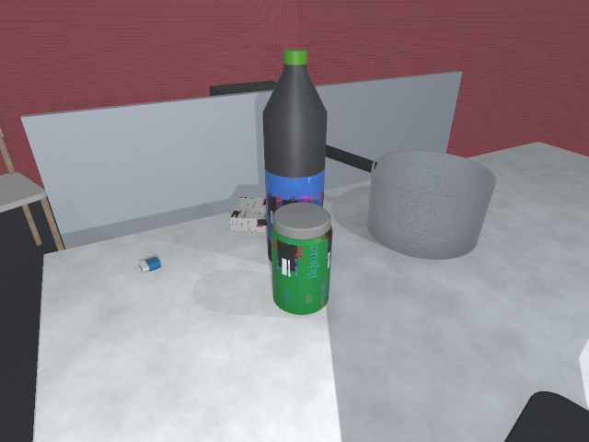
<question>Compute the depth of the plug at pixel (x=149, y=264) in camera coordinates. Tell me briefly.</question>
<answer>About 60.2 cm from the camera.</answer>
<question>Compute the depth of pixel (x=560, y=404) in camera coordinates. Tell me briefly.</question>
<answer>About 40.0 cm from the camera.</answer>
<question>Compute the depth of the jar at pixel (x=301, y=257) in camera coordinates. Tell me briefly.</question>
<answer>About 47.2 cm from the camera.</answer>
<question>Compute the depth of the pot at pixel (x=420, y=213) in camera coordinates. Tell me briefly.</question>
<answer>About 60.2 cm from the camera.</answer>
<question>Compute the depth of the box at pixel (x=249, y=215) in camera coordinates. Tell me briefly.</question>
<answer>About 70.7 cm from the camera.</answer>
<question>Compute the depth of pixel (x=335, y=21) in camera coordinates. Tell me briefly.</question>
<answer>About 253.6 cm from the camera.</answer>
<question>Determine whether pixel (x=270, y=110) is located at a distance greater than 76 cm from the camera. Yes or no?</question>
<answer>no</answer>
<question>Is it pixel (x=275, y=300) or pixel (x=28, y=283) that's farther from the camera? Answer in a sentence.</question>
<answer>The farther one is pixel (x=28, y=283).</answer>
